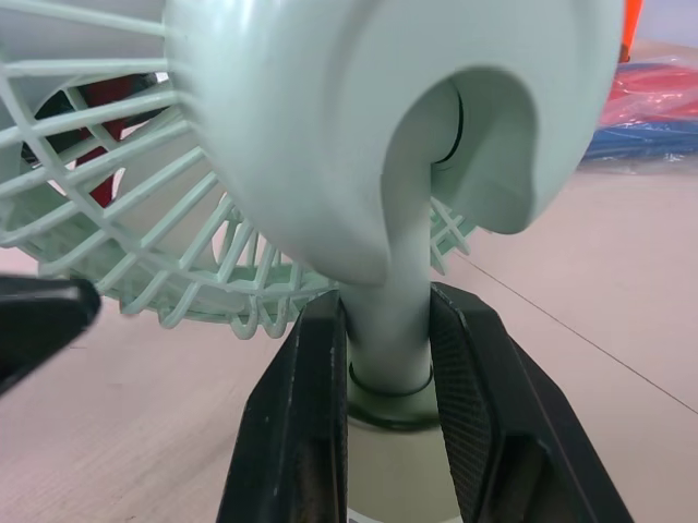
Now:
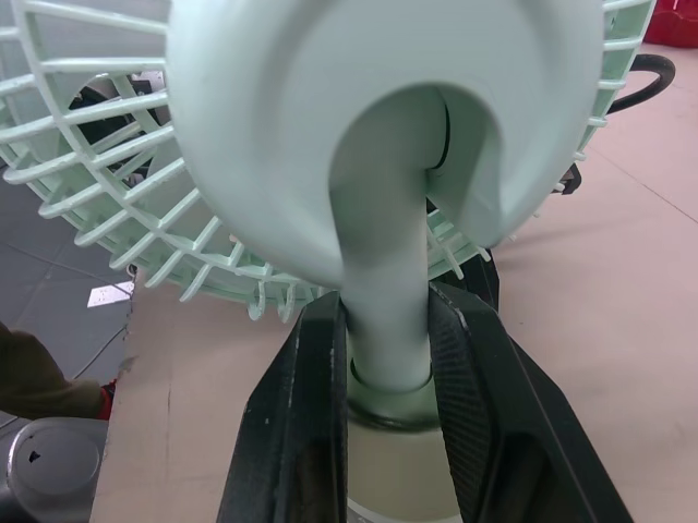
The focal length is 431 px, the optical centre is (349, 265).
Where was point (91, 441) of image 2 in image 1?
out of view
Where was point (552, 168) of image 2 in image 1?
moved
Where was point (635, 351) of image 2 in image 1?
out of view
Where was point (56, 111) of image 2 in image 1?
moved
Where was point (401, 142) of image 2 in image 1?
moved
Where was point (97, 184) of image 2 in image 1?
moved
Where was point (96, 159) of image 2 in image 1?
moved
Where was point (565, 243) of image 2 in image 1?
hidden
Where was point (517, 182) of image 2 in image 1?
moved
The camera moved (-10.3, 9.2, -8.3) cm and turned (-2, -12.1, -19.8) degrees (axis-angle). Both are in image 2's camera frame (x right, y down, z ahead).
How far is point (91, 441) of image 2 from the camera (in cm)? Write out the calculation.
Match in image 1: out of view, so can't triangulate
Estimated depth: about 34.0 cm
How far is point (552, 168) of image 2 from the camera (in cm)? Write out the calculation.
Match in image 1: it moved, so can't triangulate
Estimated depth: about 6.1 cm
